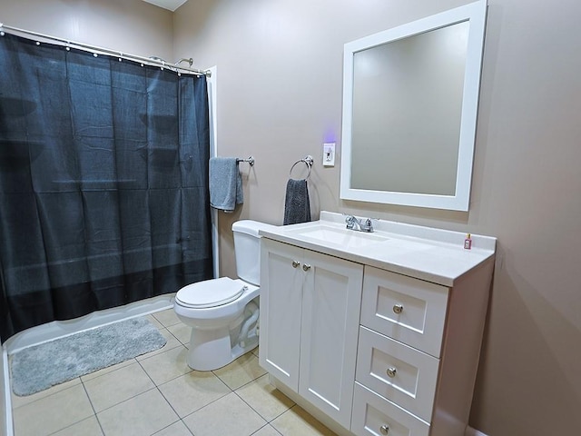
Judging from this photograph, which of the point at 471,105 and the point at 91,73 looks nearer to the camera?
the point at 471,105

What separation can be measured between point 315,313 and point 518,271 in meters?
0.84

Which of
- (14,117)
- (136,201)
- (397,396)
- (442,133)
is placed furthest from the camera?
(136,201)

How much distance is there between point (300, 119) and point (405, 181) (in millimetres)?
767

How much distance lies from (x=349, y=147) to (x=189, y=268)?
1.73m

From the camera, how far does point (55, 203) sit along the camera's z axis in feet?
6.72

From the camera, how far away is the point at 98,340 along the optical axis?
2.15 metres

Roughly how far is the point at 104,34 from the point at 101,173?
124 centimetres

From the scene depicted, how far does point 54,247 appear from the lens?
6.82 ft

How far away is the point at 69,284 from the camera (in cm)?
216

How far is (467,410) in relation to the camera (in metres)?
1.37

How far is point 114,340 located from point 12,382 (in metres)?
0.54

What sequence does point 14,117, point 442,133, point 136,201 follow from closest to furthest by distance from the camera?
point 442,133 < point 14,117 < point 136,201

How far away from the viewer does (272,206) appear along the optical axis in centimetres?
222

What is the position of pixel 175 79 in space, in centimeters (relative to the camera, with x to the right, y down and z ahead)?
(-89, -107, 244)

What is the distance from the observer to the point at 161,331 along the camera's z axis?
2.31 metres

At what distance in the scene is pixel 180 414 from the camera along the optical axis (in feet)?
5.08

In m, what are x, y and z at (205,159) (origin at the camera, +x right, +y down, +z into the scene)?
(-0.71, -0.49, 2.65)

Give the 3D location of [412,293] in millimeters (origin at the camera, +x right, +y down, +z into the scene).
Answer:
(410, 255, 1061)

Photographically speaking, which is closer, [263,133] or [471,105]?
[471,105]

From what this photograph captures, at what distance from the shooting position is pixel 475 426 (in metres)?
1.41

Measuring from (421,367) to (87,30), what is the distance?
10.4ft

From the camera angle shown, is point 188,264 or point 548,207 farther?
point 188,264
